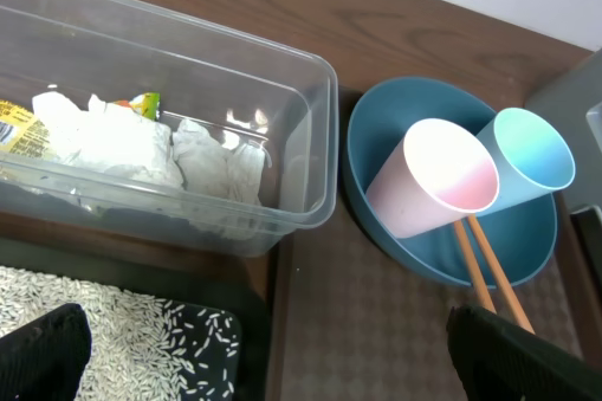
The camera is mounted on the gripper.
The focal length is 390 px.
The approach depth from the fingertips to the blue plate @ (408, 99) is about 307 millimeters.
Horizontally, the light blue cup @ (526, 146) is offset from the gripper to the right.
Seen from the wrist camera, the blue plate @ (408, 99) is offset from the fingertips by 138 millimeters to the right.
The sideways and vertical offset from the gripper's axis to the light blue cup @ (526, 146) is 226 millimeters to the right and 41 millimeters down.
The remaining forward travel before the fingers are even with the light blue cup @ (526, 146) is 245 millimeters.
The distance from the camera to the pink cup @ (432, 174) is 313 millimeters.
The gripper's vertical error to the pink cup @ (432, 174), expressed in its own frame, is 55 millimeters down.
